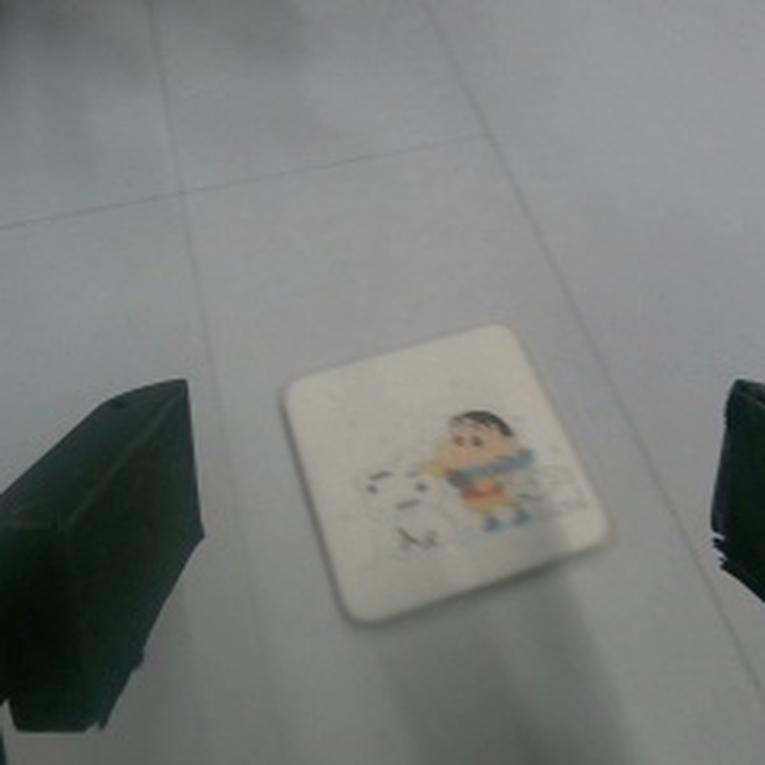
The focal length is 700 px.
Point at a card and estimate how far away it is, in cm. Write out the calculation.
Location: (454, 502)
Opposite edges: (313, 509), (558, 427)
Size in pixels = √((558 - 313)² + (509 - 427)²) = 258 px
Physical size ≈ 5.7 cm
Distance from the camera = focal length × physical size / size in pixels = 700 × 5.7 / 258 = 15.5 cm
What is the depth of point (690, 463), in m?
0.16
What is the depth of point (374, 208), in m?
0.19
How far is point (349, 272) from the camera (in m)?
0.18
